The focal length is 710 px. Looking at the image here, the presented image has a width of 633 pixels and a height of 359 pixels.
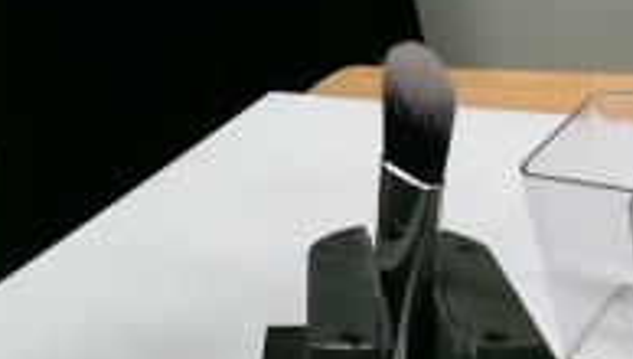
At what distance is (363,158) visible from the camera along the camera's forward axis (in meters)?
0.54

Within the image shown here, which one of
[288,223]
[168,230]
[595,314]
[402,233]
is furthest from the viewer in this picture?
[168,230]

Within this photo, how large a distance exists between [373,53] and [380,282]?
1.66 meters

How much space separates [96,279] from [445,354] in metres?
0.47

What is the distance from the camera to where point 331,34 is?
67.62 inches

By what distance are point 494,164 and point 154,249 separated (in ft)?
0.83

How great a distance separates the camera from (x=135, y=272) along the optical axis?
0.51 metres

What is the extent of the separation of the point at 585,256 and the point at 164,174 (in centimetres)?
45.4

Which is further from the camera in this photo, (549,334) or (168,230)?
(168,230)

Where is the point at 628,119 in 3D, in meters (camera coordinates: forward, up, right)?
(0.276, 0.023, 0.121)

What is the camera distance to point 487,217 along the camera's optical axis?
0.41m

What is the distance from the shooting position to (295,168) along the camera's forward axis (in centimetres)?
56.3

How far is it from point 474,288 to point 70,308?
17.94 inches

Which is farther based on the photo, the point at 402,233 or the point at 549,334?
the point at 549,334

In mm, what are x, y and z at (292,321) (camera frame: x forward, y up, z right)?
(394, -80, -13)

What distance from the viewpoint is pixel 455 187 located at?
0.46 m

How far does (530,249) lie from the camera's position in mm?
375

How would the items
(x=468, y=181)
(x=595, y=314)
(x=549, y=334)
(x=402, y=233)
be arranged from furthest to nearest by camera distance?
(x=468, y=181) → (x=549, y=334) → (x=595, y=314) → (x=402, y=233)

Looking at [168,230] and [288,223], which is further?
[168,230]

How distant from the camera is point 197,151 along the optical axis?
668mm

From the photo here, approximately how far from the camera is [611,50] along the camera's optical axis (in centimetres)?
160.1

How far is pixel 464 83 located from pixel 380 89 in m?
0.09

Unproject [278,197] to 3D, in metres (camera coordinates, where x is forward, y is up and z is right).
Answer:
(0.529, -0.014, -0.027)
